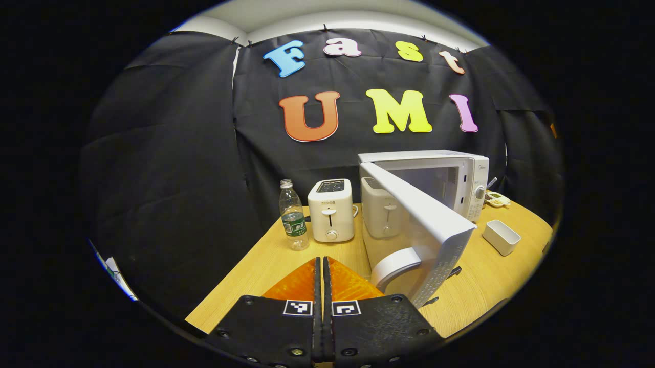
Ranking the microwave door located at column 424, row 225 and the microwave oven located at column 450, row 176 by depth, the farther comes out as the microwave oven.
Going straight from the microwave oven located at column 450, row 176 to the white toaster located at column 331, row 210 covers 38.2 cm.
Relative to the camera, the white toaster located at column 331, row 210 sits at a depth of 40.0 cm.
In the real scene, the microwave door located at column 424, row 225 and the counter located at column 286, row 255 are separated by 38.5 cm, point to point.
